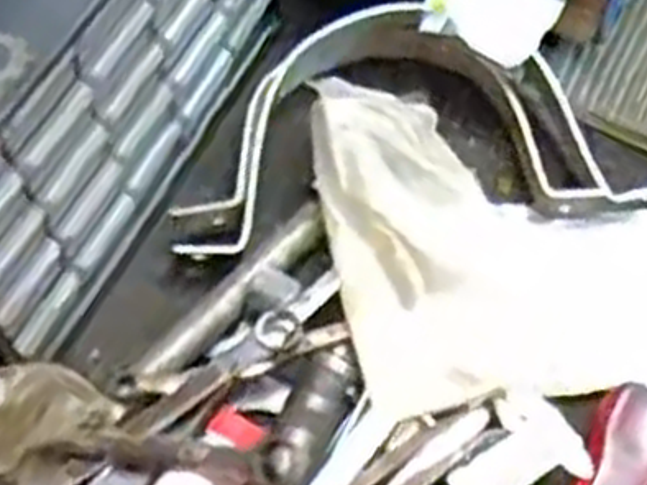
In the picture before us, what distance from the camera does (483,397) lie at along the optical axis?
2.151 feet

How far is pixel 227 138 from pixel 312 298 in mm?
146

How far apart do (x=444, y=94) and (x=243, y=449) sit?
10.43 inches

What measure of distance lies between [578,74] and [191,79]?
0.256 meters

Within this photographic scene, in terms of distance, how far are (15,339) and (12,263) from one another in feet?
0.177

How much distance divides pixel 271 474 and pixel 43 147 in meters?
0.200

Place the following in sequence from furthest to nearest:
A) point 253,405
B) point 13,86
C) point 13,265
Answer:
point 253,405 → point 13,265 → point 13,86

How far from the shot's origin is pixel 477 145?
2.516 feet

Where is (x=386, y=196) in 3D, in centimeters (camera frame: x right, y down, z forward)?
(3.6, -2.6, 69.1)

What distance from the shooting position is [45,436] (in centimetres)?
65.0

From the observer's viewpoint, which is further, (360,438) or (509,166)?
(509,166)

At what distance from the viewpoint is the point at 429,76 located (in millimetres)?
768

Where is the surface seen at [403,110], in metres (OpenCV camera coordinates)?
(0.048, -0.079, 0.725)

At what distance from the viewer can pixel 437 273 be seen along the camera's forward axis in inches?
26.96

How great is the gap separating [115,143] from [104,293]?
3.65 inches

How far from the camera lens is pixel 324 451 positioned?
25.26 inches

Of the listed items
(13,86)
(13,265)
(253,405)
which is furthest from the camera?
(253,405)

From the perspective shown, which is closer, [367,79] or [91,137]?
[91,137]

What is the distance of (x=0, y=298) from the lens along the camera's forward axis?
1.999 ft

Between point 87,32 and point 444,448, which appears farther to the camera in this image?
point 444,448

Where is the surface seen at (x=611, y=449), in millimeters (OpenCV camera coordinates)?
(154, 110, 638)

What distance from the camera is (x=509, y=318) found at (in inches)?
27.07

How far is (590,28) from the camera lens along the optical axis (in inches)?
30.77
